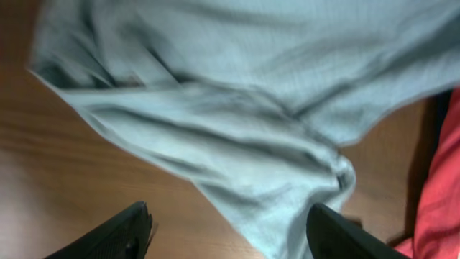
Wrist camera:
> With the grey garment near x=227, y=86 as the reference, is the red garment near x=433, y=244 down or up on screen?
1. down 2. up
1
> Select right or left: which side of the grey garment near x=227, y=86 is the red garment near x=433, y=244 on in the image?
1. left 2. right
2
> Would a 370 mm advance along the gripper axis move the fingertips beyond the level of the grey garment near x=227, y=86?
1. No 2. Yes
2
